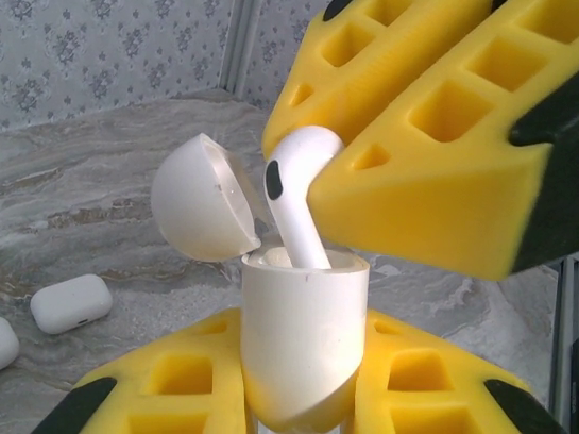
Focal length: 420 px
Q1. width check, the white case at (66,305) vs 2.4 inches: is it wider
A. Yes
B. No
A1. B

